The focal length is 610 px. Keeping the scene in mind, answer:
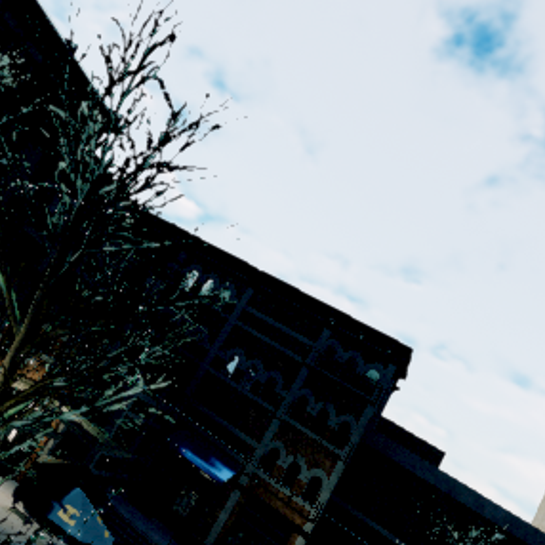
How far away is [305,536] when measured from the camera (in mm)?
26272

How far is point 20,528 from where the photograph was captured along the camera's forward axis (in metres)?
17.8

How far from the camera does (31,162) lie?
14.2 meters

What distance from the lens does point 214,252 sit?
31031 millimetres

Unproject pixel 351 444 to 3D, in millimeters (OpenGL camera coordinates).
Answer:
(2822, -6820, -27216)

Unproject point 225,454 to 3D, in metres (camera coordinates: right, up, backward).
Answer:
(-2.35, -7.70, -27.78)

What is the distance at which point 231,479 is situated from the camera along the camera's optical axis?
89.4 feet

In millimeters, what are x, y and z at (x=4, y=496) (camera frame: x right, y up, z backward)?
(-8664, -7097, -19260)

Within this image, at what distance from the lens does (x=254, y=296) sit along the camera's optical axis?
1181 inches

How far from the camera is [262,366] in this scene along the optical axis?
94.6ft

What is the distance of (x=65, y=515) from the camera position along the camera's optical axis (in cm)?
1388

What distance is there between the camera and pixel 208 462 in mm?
26349
